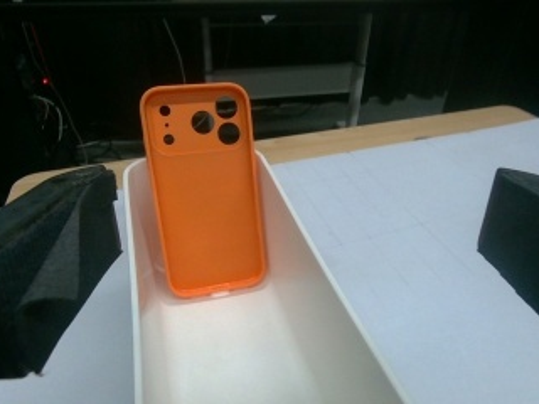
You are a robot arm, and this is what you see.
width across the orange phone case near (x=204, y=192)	7.6 centimetres
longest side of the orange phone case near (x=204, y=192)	15.8 centimetres
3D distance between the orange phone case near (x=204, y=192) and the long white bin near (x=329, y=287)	13.2 centimetres
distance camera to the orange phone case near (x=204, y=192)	27.4 centimetres
